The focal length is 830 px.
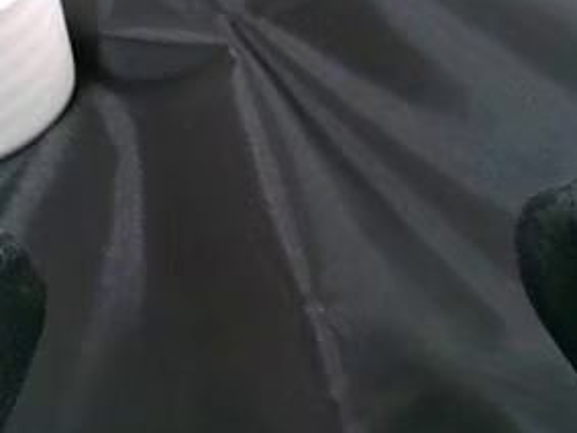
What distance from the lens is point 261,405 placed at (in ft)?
0.433

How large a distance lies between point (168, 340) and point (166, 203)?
0.118 feet

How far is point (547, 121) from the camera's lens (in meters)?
0.174

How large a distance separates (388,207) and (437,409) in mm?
44

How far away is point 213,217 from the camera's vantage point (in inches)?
6.43

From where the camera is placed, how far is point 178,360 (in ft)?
0.458

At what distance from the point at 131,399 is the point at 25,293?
0.046 metres

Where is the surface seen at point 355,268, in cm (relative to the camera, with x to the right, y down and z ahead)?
(1.2, 0.9, 14.9)

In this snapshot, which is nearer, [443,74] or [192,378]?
[192,378]

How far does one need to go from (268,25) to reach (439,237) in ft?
0.266

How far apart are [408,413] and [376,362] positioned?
0.034 ft

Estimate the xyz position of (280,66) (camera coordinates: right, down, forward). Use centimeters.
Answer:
(-0.2, -3.5, 19.4)

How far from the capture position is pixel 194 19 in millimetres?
212

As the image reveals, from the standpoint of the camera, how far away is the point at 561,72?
0.599 feet

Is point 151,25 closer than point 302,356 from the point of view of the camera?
No

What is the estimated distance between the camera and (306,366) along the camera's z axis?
0.446 ft

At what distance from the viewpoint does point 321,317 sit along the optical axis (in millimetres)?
142

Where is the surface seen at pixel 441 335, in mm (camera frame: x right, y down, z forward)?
(24, 19, 136)

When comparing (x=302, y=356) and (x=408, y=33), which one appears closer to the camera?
(x=302, y=356)

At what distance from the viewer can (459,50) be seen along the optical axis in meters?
0.190

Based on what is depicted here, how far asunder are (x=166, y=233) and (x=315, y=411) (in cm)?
5.0
